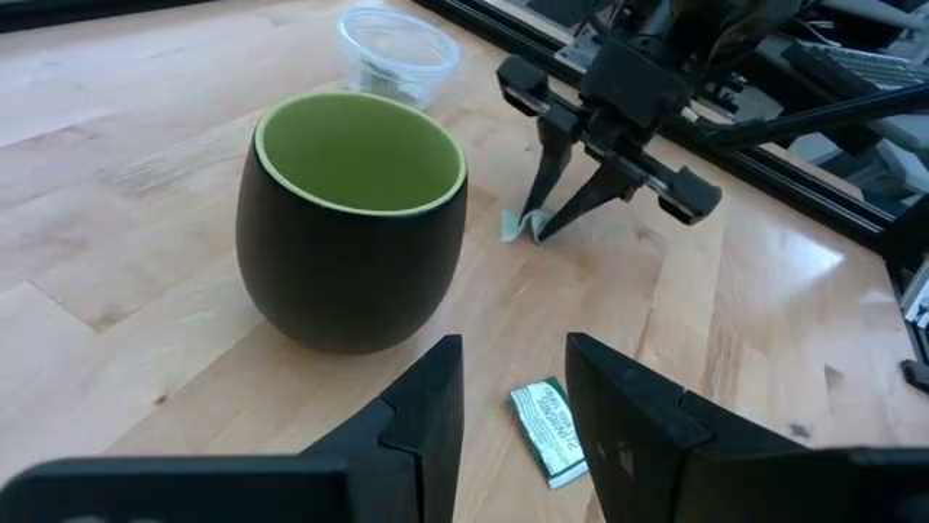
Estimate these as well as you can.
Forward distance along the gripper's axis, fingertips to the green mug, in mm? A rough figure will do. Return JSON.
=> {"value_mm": 141}
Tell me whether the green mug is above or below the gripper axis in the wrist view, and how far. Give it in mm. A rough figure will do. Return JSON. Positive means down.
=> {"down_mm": -8}
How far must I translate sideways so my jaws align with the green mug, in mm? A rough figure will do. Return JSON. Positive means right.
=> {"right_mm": -69}
